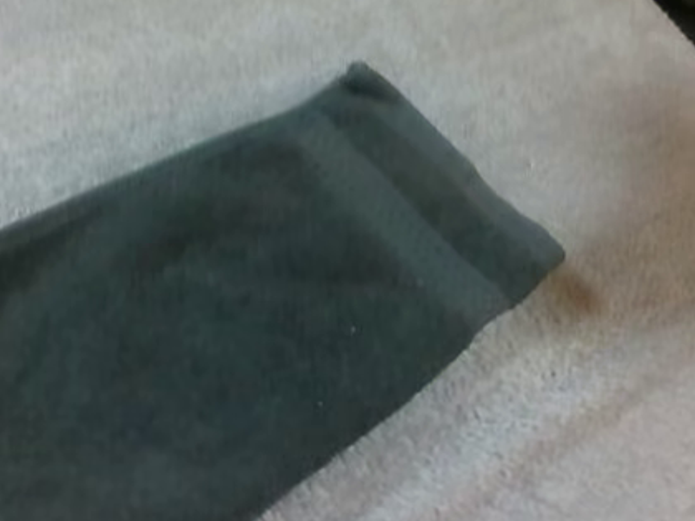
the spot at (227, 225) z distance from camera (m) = 0.419
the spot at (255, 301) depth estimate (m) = 0.409
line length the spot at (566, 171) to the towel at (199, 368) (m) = 0.224
